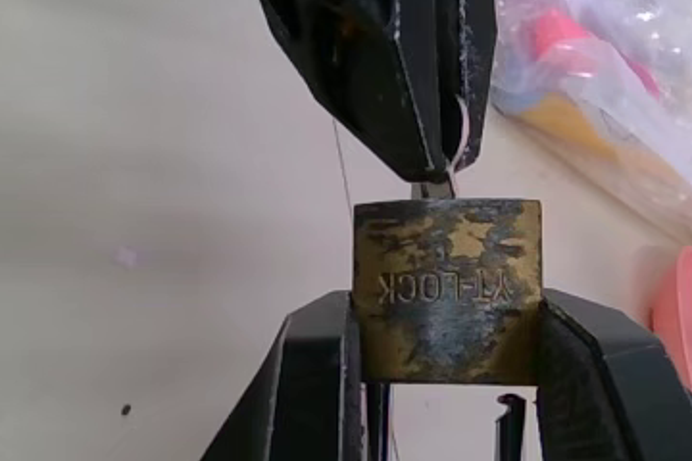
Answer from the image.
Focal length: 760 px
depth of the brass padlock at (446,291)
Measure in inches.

3.7

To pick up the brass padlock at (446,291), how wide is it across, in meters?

0.023

